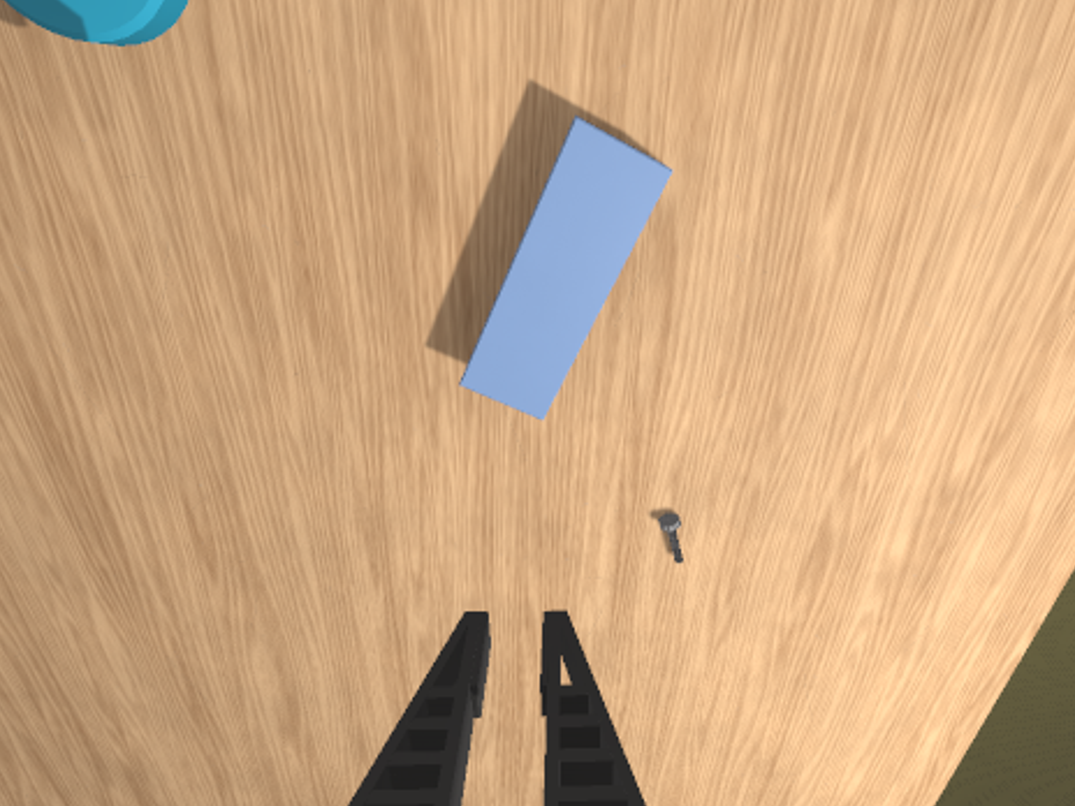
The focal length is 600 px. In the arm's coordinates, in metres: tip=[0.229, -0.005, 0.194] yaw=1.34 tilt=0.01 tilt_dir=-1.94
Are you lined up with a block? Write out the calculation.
Block: pixel (564, 267)
Spot straight below the gripper: (552, 302)
Error right in the picture ≈ 0.006 m
Error up in the picture ≈ 0.017 m
Picture right, in the arm's axes = (cos(yaw), sin(yaw)) = (cos(1.34), sin(1.34)) = (0.229, 0.973)
Picture up, in the arm's axes = (-sin(yaw), cos(yaw)) = (-0.973, 0.229)
Move = error right × picture right + error up × picture up = 0.006 × (0.229, 0.973) + 0.017 × (-0.973, 0.229) = (-0.015, 0.010) m
Goal = tip + move = (0.229, -0.005) + (-0.015, 0.010) = (0.214, 0.005) m
Distance to move = √((-0.015)² + 0.010²) = 0.018 m
Lined up (within 0.02 m)? 0.018 < 0.02, so yes
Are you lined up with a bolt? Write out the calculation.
Bolt: pixel (668, 526)
Spot straight below the gripper: (552, 302)
Error right in the picture ≈ 0.074 m
Error up in the picture ≈ -0.156 m
Picture right, in the arm's axes = (cos(yaw), sin(yaw)) = (cos(1.34), sin(1.34)) = (0.229, 0.973)
Picture up, in the arm's axes = (-sin(yaw), cos(yaw)) = (-0.973, 0.229)
Move = error right × picture right + error up × picture up = 0.074 × (0.229, 0.973) + (-0.156) × (-0.973, 0.229) = (0.169, 0.036) m
Goal = tip + move = (0.229, -0.005) + (0.169, 0.036) = (0.398, 0.031) m
Distance to move = √(0.169² + 0.036²) = 0.173 m
Lined up (within 0.02 m)? 0.173 ≥ 0.02, so no
